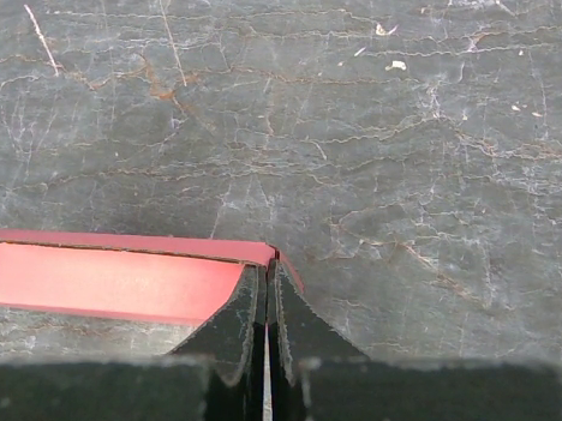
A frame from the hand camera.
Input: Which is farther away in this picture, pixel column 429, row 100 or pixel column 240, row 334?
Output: pixel column 429, row 100
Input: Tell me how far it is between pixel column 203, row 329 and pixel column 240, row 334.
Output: 0.8 cm
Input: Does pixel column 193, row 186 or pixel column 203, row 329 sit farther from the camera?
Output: pixel column 193, row 186
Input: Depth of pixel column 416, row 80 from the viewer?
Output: 25.5 cm
